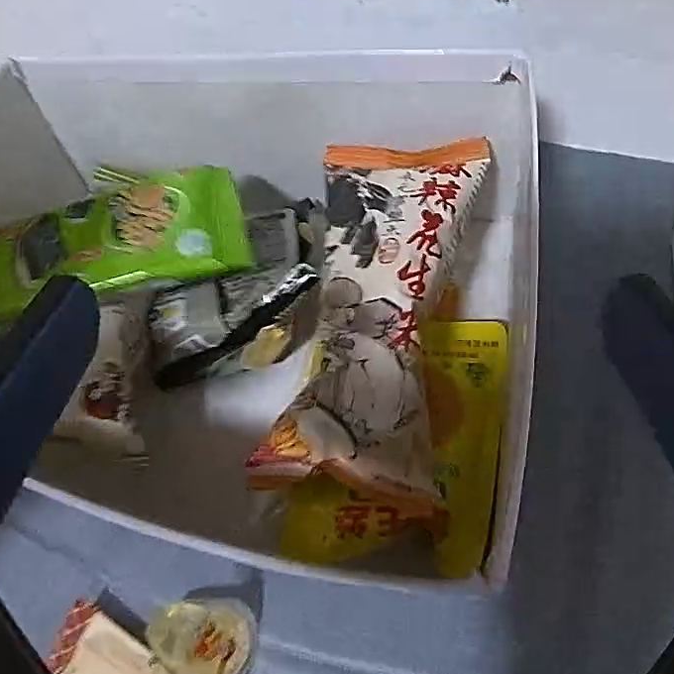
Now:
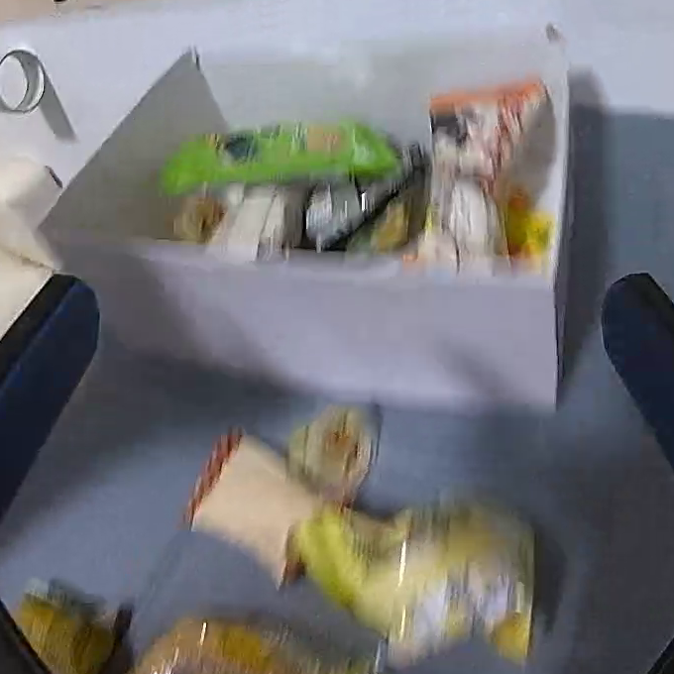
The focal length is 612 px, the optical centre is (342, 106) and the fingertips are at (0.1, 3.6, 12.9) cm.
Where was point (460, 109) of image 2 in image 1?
[368, 185]
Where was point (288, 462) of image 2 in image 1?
[149, 648]
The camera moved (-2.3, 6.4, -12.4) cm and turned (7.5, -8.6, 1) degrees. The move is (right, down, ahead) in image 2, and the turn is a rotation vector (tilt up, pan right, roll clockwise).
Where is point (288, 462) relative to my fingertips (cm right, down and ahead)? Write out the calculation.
Same point in image 1: (149, 648)
Lens distortion: too large to triangulate
Depth: about 27.6 cm
Right of the camera: about -2.8 cm
Down from the camera: about 18.4 cm
From the fingertips = (right, down, depth) - fingertips = (-2.8, 18.4, 27.6) - (0.1, 3.6, 12.9) = (-2.9, 14.8, 14.7) cm
Between the fingers? no
